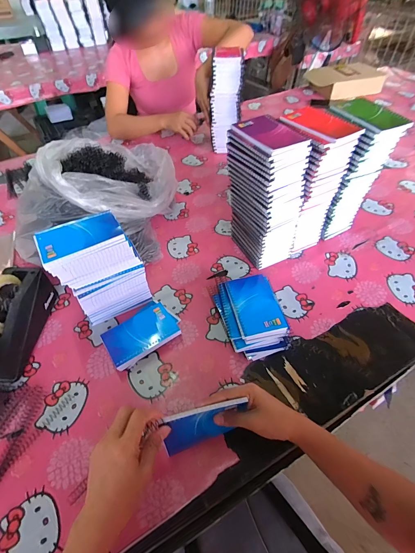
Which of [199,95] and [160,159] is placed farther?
[199,95]

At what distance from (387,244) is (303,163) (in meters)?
0.377

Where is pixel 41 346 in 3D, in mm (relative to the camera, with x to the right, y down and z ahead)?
(-330, 140, 584)

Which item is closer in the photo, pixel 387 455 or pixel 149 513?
pixel 149 513

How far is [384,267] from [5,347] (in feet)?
2.691

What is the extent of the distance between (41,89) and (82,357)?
1938 millimetres

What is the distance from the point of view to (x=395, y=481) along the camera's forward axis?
0.398 m

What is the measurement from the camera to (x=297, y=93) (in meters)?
1.491

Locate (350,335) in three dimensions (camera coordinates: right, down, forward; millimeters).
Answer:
(285, 117, 583)

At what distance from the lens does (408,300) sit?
0.640 metres

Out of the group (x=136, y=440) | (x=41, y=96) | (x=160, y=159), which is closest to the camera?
(x=136, y=440)

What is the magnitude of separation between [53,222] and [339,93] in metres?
1.440

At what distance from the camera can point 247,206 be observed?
0.618 m

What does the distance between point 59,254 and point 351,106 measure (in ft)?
2.044

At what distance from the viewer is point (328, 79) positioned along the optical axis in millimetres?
1437

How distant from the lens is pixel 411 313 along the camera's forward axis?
0.614 m

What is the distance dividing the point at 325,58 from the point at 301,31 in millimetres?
323

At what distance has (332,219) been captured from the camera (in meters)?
0.717

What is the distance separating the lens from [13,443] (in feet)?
1.545

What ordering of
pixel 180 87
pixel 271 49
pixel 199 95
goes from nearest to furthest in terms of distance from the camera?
pixel 199 95 < pixel 180 87 < pixel 271 49

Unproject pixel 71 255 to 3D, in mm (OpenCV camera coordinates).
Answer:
(-222, -35, 477)

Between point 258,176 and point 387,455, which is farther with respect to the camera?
point 387,455

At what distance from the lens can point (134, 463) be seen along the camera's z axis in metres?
0.347
